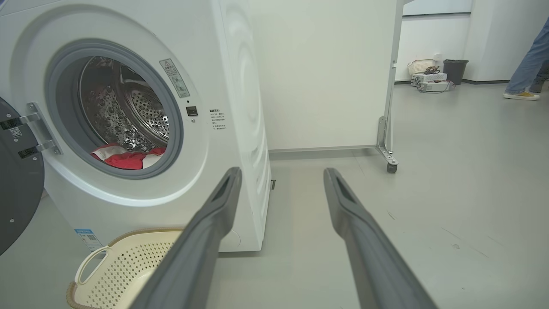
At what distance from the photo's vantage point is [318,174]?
1069 millimetres

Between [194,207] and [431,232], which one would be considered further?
[431,232]

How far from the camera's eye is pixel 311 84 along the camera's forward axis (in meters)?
0.992

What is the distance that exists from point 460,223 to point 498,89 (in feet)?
8.630

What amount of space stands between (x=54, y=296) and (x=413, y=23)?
3.795 metres

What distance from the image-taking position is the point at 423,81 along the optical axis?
2568 millimetres

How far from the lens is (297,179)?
1.052 m

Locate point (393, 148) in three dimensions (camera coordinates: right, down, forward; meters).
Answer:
(0.717, -0.121, 1.231)

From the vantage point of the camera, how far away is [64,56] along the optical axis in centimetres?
42.3

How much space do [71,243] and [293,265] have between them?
866 mm

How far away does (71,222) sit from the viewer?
2.078ft

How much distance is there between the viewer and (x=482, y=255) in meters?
0.567

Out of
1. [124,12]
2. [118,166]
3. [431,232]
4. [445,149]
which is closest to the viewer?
[124,12]

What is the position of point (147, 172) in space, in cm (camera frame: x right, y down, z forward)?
(-32.3, 1.1, 54.3)

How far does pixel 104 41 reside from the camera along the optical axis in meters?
0.407

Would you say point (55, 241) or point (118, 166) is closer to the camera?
point (118, 166)

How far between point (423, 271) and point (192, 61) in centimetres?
76.7

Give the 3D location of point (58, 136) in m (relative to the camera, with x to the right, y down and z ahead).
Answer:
(-0.540, -0.081, 0.513)

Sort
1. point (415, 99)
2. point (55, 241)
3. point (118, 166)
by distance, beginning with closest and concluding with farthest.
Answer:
point (118, 166) < point (55, 241) < point (415, 99)

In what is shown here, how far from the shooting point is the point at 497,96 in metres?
1.935

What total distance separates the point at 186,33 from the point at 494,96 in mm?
2854

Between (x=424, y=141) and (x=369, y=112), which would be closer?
(x=369, y=112)

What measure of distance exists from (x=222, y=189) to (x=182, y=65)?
405 millimetres
